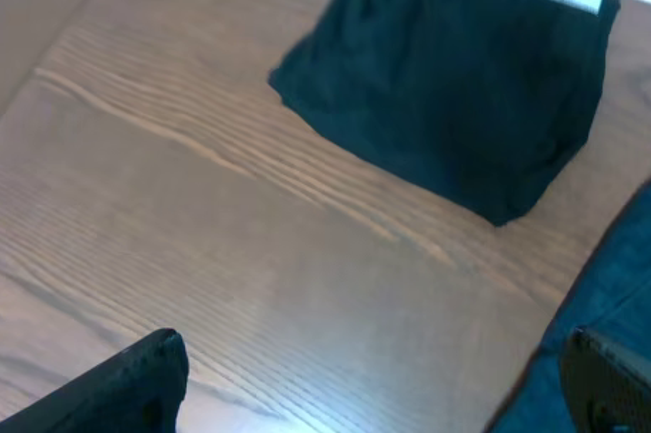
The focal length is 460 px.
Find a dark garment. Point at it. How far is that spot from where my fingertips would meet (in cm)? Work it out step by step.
Where the fingertips would meet: pixel (368, 352), depth ≈ 9.5 cm
Dark garment: pixel (442, 74), depth ≈ 45.1 cm
Forward = object depth − fingertip depth = 45.1 − 9.5 = 35.6 cm
Right of the fingertips ≈ 6.8 cm
Down from the fingertips ≈ -14.5 cm
Total distance = √(forward² + right² + down²) = √(35.6² + 6.8² + (-14.5)²) = 39.0 cm
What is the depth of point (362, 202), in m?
0.45
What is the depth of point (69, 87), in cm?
51.1
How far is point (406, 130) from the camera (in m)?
0.44
